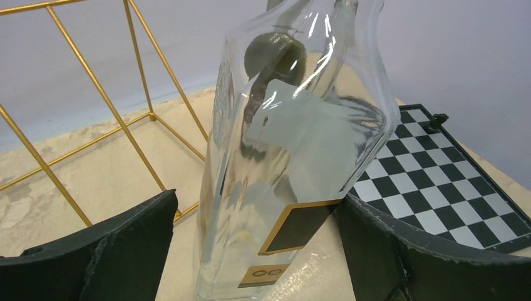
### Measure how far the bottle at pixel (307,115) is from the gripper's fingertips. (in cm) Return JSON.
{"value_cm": 7.0}

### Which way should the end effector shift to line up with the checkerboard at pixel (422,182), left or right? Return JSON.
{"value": "right"}

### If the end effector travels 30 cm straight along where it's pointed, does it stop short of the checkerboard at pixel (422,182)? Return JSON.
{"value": false}

